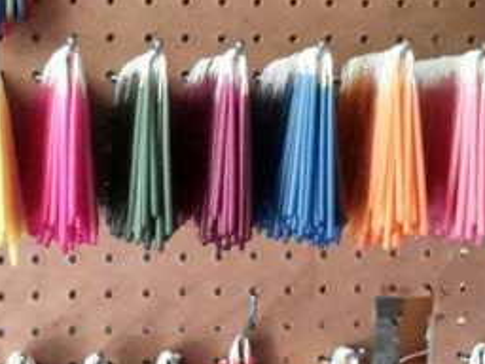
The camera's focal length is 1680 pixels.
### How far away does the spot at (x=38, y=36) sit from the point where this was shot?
111.1 cm

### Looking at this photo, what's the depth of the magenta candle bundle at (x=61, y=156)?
104.0 cm

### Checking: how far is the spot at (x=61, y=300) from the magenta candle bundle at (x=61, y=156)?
14.5 cm

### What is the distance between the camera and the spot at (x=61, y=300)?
114.1 cm

